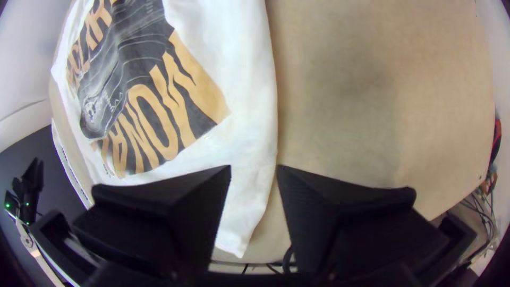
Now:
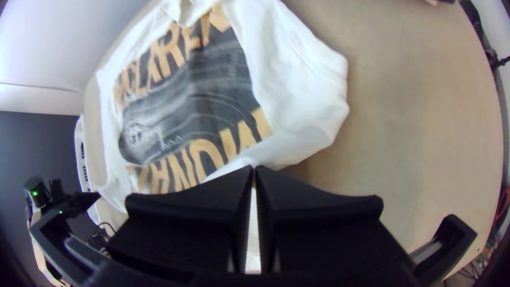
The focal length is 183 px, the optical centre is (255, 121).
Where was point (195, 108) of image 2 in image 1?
[124, 56]
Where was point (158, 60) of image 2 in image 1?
[92, 29]
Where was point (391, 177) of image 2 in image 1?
[350, 77]
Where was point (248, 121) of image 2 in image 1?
[169, 49]
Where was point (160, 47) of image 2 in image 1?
[91, 16]
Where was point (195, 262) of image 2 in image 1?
on the gripper
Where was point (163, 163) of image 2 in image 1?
[117, 125]
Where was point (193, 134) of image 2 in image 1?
[127, 83]
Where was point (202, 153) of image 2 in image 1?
[138, 99]
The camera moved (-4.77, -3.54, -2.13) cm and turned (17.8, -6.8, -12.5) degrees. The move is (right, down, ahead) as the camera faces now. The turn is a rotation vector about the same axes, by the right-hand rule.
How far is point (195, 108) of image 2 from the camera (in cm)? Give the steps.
Same point in image 1: (124, 56)
Lens distortion: too large to triangulate
Depth by eye ≈ 24.2 cm
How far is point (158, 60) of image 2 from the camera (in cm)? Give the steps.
Same point in image 1: (92, 29)
Lens distortion: too large to triangulate
Depth by eye ≈ 30.4 cm
